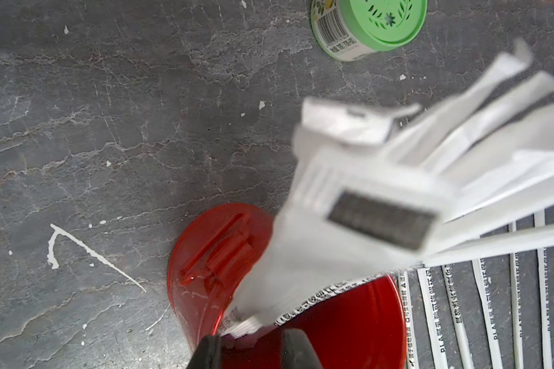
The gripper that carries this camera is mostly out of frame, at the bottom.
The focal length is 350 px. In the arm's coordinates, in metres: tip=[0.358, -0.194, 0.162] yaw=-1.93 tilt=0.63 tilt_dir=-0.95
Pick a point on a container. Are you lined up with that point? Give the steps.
Container: pixel (354, 325)
Spot straight below the gripper: (216, 311)
Gap right in the image ~ 0.080 m
Gap up in the image ~ -0.025 m
Image right, in the arm's axes = (cos(yaw), sin(yaw)) = (cos(-1.93), sin(-1.93)) = (-0.352, -0.936)
Image up, in the arm's axes = (-sin(yaw), cos(yaw)) = (0.936, -0.352)
Move = gap right * image right + gap up * image up = 0.080 * (-0.352, -0.936) + (-0.025) * (0.936, -0.352) = (-0.052, -0.066) m
Goal = tip + move = (0.358, -0.194) + (-0.052, -0.066) = (0.306, -0.260) m
Length of the move = sqrt((-0.052)**2 + (-0.066)**2) = 0.084 m
Lined up (within 0.02 m)? 0.084 >= 0.02, so no
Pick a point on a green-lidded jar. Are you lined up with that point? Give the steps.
Green-lidded jar: pixel (371, 1)
Spot straight below the gripper: (216, 311)
Gap right in the image ~ 0.122 m
Gap up in the image ~ 0.156 m
Image right, in the arm's axes = (cos(yaw), sin(yaw)) = (cos(-1.93), sin(-1.93)) = (-0.352, -0.936)
Image up, in the arm's axes = (-sin(yaw), cos(yaw)) = (0.936, -0.352)
Move = gap right * image right + gap up * image up = 0.122 * (-0.352, -0.936) + 0.156 * (0.936, -0.352) = (0.103, -0.169) m
Goal = tip + move = (0.358, -0.194) + (0.103, -0.169) = (0.461, -0.363) m
Length of the move = sqrt(0.103**2 + (-0.169)**2) = 0.198 m
Lined up (within 0.02 m)? 0.198 >= 0.02, so no
